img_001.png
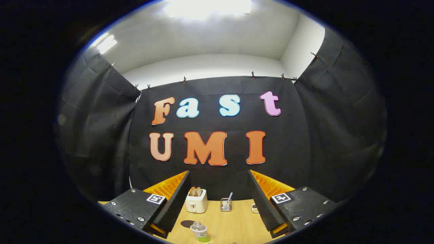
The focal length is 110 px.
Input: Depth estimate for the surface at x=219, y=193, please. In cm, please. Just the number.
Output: 70.7
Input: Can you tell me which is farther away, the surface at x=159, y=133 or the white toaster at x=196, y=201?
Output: surface at x=159, y=133
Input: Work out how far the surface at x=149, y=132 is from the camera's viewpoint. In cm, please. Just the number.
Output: 93.5
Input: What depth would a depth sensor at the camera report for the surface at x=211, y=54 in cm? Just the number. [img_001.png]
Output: 186.9
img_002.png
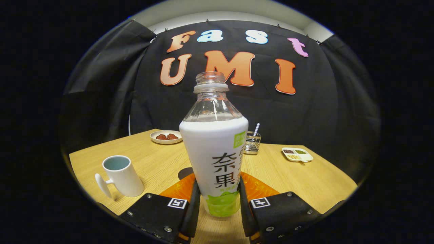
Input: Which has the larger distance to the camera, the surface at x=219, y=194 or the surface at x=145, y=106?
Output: surface at x=145, y=106
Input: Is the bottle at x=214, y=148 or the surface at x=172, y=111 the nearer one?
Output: bottle at x=214, y=148
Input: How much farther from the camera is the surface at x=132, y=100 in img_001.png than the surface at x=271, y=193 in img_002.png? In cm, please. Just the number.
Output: 97.6
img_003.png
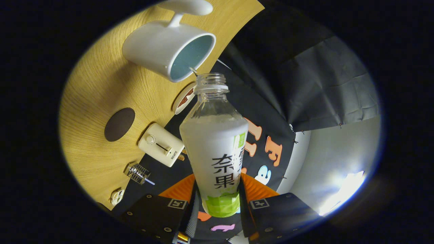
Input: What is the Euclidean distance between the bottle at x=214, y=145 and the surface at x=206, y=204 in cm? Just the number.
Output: 10.1
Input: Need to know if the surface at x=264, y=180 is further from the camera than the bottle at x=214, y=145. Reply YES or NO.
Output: YES
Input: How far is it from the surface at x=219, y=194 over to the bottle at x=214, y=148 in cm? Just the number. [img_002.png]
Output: 6.4
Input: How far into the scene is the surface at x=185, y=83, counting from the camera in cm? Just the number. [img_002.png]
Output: 67.6
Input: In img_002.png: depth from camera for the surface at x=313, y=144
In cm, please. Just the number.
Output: 58.7
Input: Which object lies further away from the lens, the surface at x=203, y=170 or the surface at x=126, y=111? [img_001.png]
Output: surface at x=126, y=111
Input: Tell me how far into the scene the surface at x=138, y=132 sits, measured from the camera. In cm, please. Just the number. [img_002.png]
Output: 84.4
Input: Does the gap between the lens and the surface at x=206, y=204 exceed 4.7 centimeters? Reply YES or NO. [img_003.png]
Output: YES
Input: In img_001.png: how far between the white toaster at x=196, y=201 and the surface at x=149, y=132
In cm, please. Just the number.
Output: 81.9
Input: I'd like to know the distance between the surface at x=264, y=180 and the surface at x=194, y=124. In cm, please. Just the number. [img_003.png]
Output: 106.5
